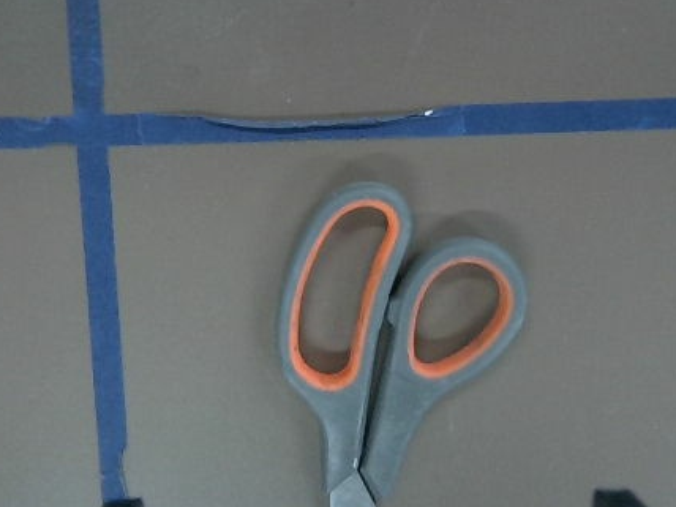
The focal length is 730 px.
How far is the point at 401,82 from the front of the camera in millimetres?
233

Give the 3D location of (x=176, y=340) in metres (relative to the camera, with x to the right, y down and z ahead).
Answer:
(-0.054, 0.029, 0.241)

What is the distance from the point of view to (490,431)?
25.6cm

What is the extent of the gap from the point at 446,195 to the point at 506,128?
1.12 inches

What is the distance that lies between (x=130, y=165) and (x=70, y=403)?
0.271 ft

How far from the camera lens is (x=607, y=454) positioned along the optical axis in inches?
10.26

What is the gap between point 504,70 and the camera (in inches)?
9.24

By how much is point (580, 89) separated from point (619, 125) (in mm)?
18

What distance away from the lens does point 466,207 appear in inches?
9.51

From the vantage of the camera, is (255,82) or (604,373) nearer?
(255,82)

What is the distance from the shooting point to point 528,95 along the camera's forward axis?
237mm

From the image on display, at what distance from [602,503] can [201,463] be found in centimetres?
14.6

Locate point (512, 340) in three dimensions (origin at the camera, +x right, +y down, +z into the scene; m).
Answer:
(0.059, 0.029, 0.250)

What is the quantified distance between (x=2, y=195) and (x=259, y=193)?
81 mm

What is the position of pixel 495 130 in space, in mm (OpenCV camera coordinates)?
(50, -40, 238)

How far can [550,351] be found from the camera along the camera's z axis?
252 millimetres

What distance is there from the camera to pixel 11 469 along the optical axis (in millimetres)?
244

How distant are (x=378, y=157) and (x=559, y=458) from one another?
0.123m

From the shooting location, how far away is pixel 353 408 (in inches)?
9.41
